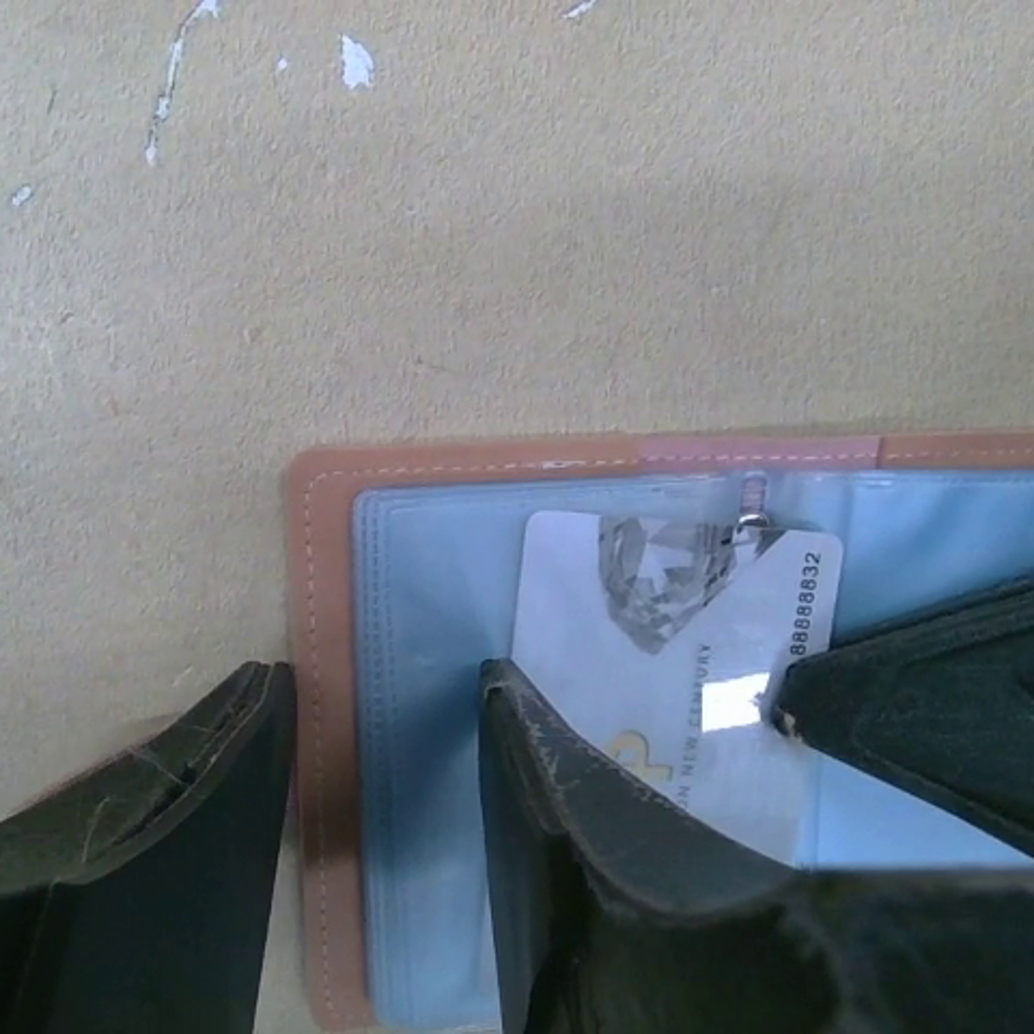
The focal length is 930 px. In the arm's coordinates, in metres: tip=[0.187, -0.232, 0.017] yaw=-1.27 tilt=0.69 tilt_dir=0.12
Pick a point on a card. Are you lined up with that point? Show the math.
Card: at (673, 608)
Spot straight below the gripper: (376, 668)
Error right in the picture ≈ 0.052 m
Error up in the picture ≈ 0.008 m
Picture right, in the arm's axes = (cos(yaw), sin(yaw)) = (cos(-1.27), sin(-1.27)) = (0.296, -0.955)
Picture up, in the arm's axes = (-sin(yaw), cos(yaw)) = (0.955, 0.296)
Move = error right × picture right + error up × picture up = 0.052 × (0.296, -0.955) + 0.008 × (0.955, 0.296) = (0.023, -0.047) m
New position = tip + move = (0.187, -0.232) + (0.023, -0.047) = (0.210, -0.279) m
Length of the move = √(0.023² + (-0.047)²) = 0.052 m
Lined up (within 0.02 m)? 0.052 ≥ 0.02, so no
